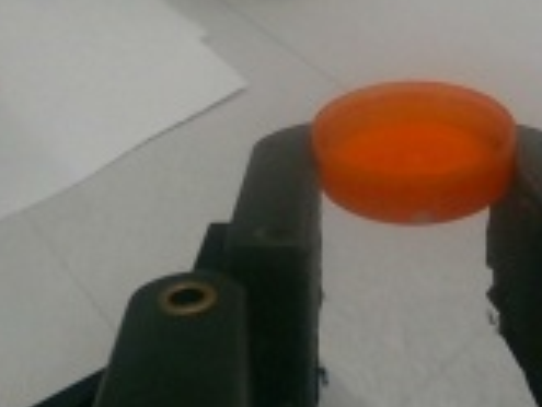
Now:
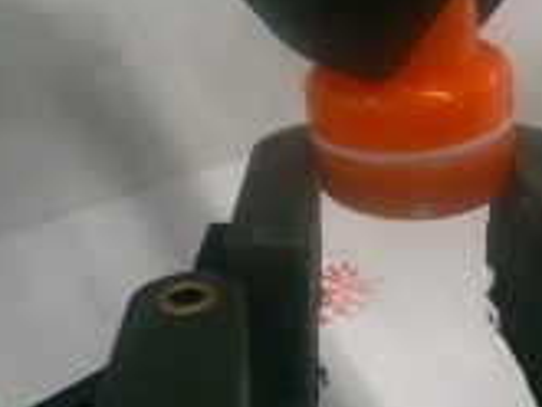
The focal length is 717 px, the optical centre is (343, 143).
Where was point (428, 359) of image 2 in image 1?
[31, 126]
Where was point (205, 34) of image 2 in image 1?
out of view
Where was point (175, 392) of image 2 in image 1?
on the gripper
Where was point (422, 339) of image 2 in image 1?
[29, 115]
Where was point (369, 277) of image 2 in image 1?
out of view
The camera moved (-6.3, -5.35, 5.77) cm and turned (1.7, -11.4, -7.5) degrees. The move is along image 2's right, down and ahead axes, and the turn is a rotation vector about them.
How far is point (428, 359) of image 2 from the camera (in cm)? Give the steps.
In image 1: (31, 126)
Lens distortion: small
Corrected for the turn = (31, 126) rotated by (-1.7, 11.4, 7.5) degrees = (192, 119)
Shift in y = 119 - 359 = -240 px
Pixels from centre = 119 - 143 = -24 px
Depth = (focal length * move down - pixels from centre * move ahead) / shift = (717 * (-5.35) - (-24) * 5.77) / (-240) = (-3835.95 - (-138.48)) / (-240) = -3697.47 / (-240) = 15.4 cm
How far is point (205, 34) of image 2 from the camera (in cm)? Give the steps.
In image 1: out of view, so can't triangulate
Depth by eye ≈ 24.2 cm
